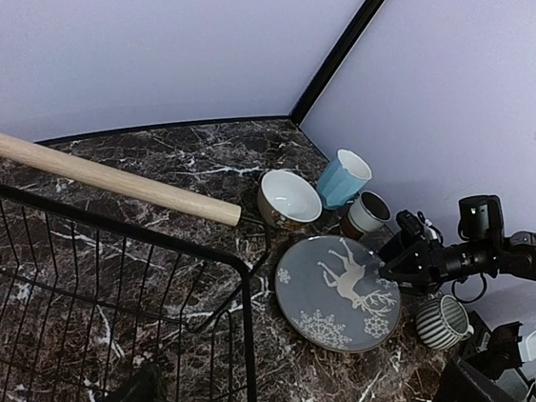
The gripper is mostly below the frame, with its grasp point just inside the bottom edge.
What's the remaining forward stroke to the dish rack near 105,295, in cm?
20.6 cm forward.
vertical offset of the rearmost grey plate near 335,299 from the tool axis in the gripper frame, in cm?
Move the gripper 25.2 cm down.
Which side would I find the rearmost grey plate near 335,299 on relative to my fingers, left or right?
Looks like right.
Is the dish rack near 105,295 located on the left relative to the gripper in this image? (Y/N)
Y
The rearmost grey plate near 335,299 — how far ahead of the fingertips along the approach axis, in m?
Around 0.348 m forward.
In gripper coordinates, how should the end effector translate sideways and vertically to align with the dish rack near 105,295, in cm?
The gripper should go 23.6 cm left and 14.6 cm down.
